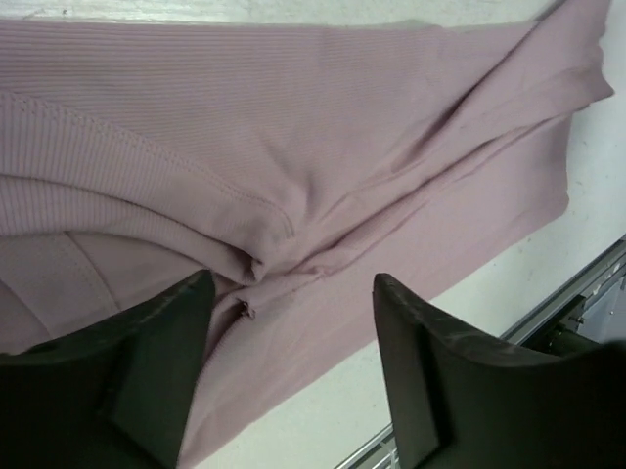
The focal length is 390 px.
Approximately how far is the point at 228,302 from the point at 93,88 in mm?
107

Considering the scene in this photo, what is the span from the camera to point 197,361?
0.422ft

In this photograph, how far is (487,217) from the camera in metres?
0.32

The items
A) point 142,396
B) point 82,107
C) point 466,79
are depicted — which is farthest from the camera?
point 466,79

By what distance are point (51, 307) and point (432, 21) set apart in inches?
9.12

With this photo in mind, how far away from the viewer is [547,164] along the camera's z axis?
13.89 inches

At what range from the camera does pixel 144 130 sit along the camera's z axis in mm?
142

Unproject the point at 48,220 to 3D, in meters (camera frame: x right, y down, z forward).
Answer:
(-0.089, -0.006, 0.132)

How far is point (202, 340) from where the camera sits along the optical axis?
0.14 meters

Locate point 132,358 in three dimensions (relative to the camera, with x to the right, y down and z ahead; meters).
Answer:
(-0.037, 0.026, 0.082)

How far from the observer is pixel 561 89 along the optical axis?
317 mm

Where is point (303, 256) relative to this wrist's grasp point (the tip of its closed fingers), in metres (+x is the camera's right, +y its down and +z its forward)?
(0.004, -0.007, 0.060)

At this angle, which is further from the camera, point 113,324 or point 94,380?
point 113,324

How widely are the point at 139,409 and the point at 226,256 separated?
9.9cm

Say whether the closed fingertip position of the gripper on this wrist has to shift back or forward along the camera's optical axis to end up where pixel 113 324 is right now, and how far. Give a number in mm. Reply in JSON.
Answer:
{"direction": "back", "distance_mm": 57}

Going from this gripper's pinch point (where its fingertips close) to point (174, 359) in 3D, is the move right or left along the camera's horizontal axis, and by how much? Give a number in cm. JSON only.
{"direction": "left", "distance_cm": 3.2}

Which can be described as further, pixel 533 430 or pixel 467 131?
pixel 467 131

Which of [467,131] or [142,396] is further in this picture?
[467,131]

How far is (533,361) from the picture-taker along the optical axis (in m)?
0.06

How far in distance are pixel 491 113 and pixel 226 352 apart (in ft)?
0.78

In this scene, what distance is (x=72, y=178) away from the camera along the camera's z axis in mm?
129

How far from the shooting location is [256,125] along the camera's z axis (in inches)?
6.62

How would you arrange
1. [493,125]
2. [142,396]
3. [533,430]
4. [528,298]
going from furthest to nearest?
1. [528,298]
2. [493,125]
3. [142,396]
4. [533,430]

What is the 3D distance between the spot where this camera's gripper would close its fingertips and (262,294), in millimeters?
54

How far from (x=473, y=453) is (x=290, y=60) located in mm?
159

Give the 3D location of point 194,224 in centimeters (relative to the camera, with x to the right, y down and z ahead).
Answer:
(-4.8, -0.6, 16.4)

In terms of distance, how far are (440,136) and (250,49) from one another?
0.14m
